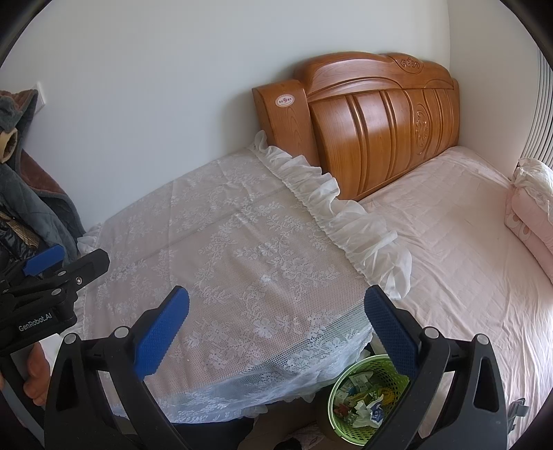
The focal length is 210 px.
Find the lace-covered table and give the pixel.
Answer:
(224, 249)

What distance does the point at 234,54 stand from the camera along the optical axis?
456 mm

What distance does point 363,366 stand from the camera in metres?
0.48

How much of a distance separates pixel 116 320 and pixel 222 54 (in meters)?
0.71

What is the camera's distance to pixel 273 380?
0.26 m

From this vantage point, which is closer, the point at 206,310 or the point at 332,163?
the point at 206,310

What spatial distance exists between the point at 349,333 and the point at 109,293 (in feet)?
1.59

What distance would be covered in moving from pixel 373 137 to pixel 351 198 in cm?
25.8

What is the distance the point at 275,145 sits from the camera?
588 millimetres

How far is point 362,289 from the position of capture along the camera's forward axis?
28.9cm

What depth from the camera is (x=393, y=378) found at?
0.46 metres

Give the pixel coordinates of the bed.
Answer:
[466,242]

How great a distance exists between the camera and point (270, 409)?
624mm

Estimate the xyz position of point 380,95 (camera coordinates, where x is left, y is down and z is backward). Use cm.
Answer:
(-39.3, -49.8, -62.0)

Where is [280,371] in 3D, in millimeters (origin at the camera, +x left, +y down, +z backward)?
(-6, 202, -251)

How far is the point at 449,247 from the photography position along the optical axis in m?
0.61

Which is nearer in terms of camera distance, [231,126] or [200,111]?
[200,111]

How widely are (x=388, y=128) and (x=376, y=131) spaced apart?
0.08 m

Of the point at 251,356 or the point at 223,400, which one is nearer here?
the point at 251,356
